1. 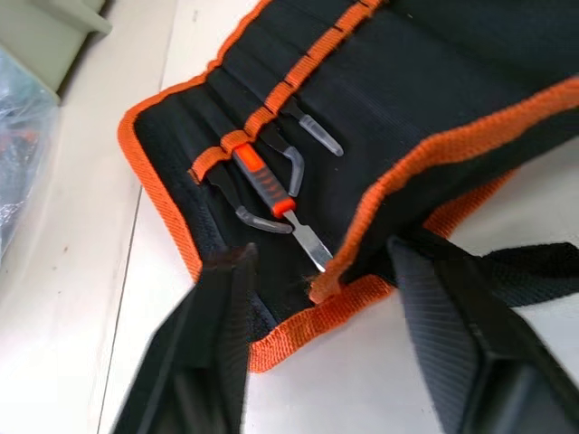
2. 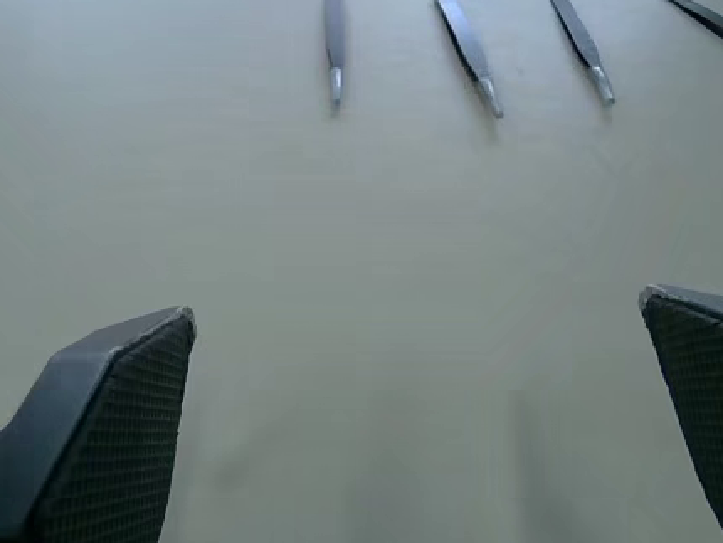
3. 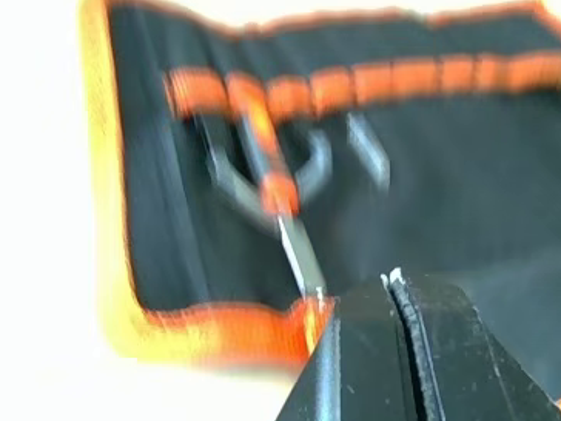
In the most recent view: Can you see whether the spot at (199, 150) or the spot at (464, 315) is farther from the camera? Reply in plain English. The spot at (199, 150) is the farther one.
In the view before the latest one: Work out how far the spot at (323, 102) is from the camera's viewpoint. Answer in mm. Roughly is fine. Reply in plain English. Approximately 247 millimetres.
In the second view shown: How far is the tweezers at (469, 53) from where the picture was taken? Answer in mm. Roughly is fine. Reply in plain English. 272 millimetres.
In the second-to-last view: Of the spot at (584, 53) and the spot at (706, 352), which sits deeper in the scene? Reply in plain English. The spot at (584, 53) is deeper.
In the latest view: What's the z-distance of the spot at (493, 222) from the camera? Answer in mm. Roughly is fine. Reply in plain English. It's about 178 millimetres away.
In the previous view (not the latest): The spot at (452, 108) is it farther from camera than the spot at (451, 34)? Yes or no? no
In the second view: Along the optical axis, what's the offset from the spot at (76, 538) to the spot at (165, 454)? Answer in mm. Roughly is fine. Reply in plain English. By about 26 millimetres.
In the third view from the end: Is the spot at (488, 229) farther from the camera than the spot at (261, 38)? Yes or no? no
